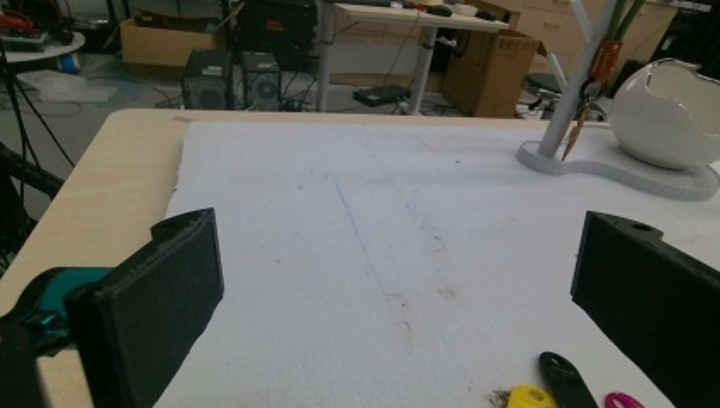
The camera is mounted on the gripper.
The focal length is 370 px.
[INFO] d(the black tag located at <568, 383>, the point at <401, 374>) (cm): 8.7
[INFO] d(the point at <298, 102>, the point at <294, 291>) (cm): 203.6
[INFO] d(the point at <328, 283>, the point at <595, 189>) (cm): 32.3
